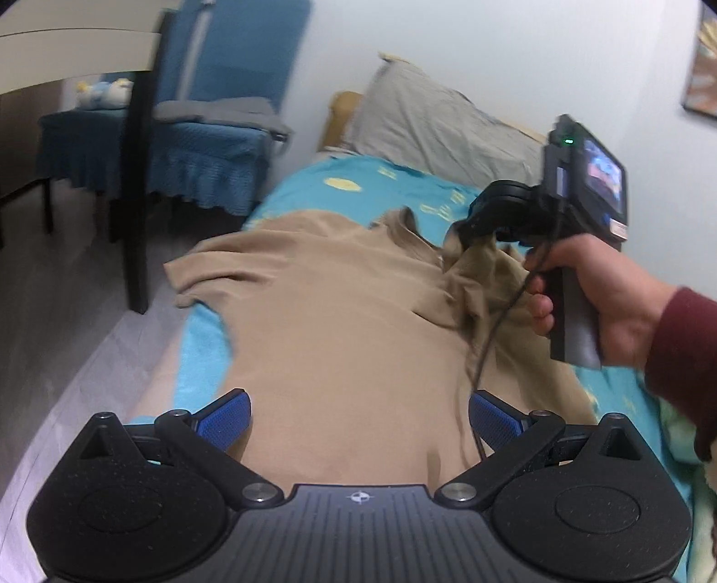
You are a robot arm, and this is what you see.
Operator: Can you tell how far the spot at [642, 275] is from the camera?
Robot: 16 centimetres
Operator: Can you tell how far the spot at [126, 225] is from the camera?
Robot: 62 centimetres
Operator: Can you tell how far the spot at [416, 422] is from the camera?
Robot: 21 centimetres
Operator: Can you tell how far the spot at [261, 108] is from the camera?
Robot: 97 centimetres
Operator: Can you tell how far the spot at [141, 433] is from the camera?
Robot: 8 centimetres
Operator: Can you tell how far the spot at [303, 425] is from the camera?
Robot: 19 centimetres
